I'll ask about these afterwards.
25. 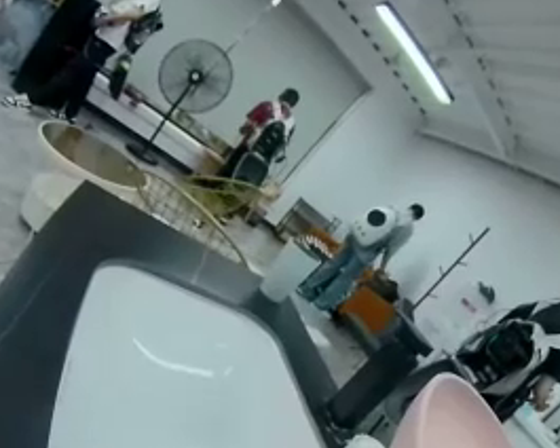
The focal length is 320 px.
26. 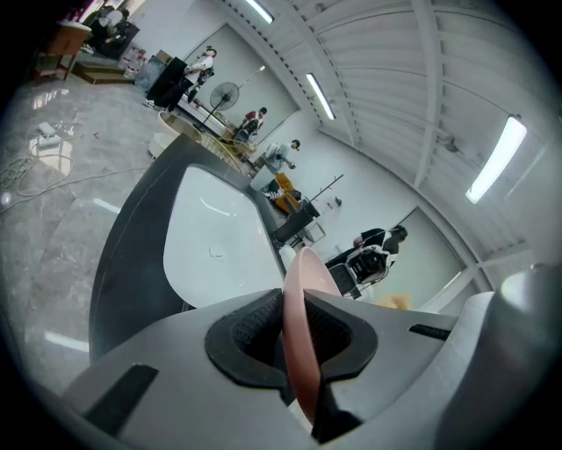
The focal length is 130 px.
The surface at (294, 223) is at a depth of 0.5 meters.
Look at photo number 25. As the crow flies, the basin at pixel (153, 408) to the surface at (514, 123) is 3.9 meters.
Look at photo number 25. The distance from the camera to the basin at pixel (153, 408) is 0.3 meters.
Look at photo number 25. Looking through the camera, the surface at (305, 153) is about 4.8 meters away.
